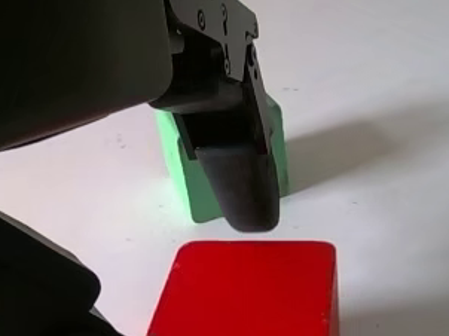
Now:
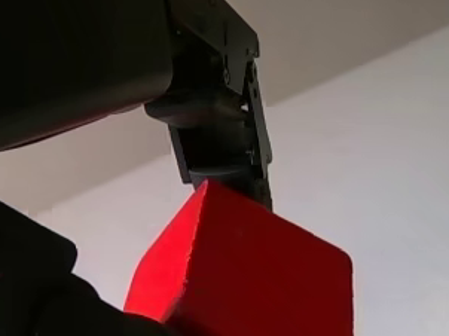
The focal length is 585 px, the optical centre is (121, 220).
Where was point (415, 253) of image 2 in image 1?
out of view
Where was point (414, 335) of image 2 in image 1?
out of view
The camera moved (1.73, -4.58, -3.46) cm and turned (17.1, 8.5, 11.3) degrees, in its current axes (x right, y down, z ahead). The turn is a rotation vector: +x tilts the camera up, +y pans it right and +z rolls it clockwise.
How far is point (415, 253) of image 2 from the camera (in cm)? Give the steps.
Same point in image 1: out of view, so can't triangulate
Depth ≈ 34.9 cm
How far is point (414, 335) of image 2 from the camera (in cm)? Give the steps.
Same point in image 1: out of view, so can't triangulate
Depth ≈ 30.3 cm
